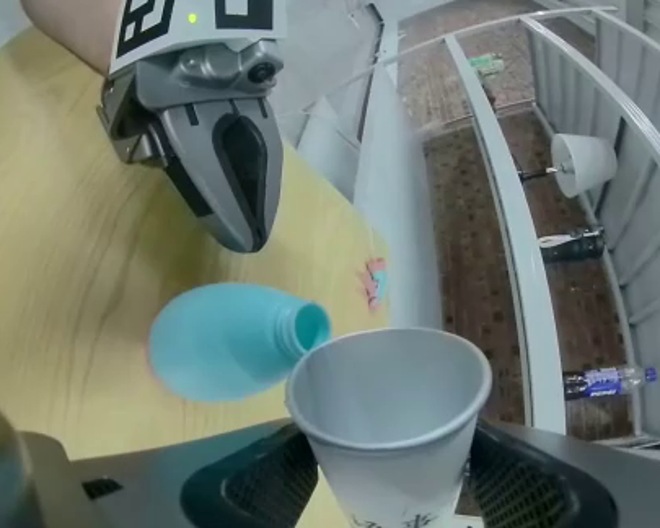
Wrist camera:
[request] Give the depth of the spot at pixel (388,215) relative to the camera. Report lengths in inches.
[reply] 33.9 inches.
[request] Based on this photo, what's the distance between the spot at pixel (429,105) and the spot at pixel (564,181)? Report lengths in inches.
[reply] 65.7 inches.
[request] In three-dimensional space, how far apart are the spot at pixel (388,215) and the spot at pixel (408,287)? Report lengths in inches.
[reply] 10.5 inches.
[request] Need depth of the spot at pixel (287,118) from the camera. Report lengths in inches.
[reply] 60.9 inches.
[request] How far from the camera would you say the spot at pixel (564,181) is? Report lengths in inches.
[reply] 23.2 inches.
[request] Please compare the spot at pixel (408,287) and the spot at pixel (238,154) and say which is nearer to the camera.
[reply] The spot at pixel (238,154).
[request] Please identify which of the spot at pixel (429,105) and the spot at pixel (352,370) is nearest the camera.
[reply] The spot at pixel (352,370).
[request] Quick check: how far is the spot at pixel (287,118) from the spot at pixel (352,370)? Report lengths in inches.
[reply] 70.0 inches.
